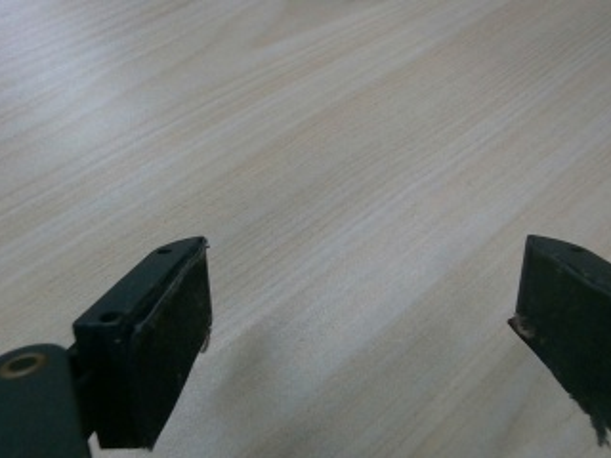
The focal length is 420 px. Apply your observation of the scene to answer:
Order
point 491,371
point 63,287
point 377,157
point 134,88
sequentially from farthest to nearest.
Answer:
point 134,88
point 377,157
point 63,287
point 491,371

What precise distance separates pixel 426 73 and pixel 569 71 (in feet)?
0.21

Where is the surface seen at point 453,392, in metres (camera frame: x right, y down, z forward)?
(0.041, 0.045, 0.111)

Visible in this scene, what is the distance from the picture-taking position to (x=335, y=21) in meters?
0.20

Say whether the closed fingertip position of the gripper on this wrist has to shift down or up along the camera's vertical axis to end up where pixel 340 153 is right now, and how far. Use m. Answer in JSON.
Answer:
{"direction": "up", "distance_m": 0.036}

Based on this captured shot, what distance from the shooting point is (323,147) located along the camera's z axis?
15.8 cm

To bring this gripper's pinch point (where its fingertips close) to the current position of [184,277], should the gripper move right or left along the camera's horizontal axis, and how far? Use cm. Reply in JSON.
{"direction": "left", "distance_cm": 4.1}

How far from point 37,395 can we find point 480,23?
21.8cm

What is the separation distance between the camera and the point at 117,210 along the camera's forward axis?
14.8 centimetres

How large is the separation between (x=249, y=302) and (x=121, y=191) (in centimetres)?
6.5

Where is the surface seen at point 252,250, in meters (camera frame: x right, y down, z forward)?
(-0.017, 0.007, 0.137)

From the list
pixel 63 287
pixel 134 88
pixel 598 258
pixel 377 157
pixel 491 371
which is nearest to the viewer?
pixel 598 258

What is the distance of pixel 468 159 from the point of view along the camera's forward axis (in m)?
0.15

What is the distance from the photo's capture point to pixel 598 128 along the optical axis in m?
0.16

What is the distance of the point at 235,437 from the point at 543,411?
0.269ft

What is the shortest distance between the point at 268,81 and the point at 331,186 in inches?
2.45

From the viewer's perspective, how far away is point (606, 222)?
5.29 inches

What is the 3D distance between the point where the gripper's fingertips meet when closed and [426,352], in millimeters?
33

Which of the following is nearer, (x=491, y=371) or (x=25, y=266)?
(x=491, y=371)

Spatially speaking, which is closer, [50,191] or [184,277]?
[184,277]

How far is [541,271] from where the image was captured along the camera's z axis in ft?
0.27

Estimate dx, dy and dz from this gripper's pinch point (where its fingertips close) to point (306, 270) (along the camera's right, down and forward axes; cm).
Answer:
(-1.7, 0.6, 2.0)

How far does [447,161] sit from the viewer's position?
0.497 feet

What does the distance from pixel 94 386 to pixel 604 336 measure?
83mm

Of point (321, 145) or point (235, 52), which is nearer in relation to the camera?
point (321, 145)

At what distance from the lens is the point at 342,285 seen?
12.9 centimetres

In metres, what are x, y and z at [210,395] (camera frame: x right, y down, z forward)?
(-0.026, 0.046, 0.114)
